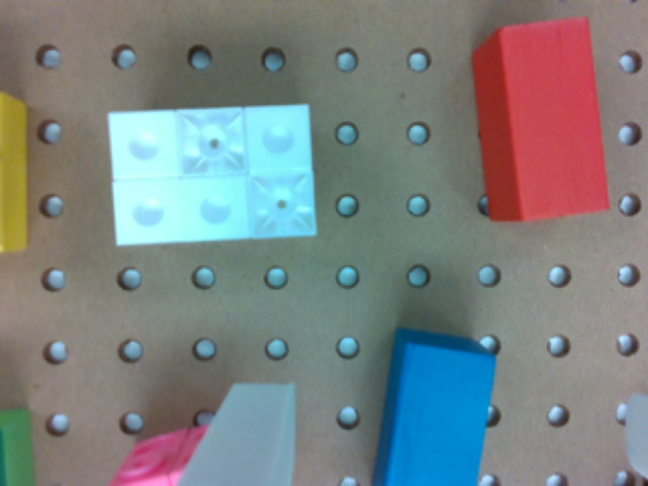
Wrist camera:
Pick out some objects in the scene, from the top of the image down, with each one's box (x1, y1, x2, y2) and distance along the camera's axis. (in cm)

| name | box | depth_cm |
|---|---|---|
| red rectangular block | [472, 18, 610, 221] | 19.1 |
| yellow block | [0, 93, 28, 253] | 20.2 |
| white plastic block | [245, 105, 312, 174] | 18.0 |
| white plastic block | [176, 107, 247, 176] | 18.0 |
| white plastic block | [109, 109, 178, 180] | 17.7 |
| white plastic block | [249, 172, 316, 239] | 18.2 |
| white plastic block | [180, 176, 251, 241] | 18.0 |
| white plastic block | [113, 180, 182, 245] | 17.8 |
| blue rectangular block | [373, 328, 496, 486] | 19.3 |
| green block | [0, 409, 36, 486] | 20.5 |
| pink plastic block | [170, 425, 209, 486] | 21.0 |
| pink plastic block | [109, 429, 188, 486] | 18.9 |

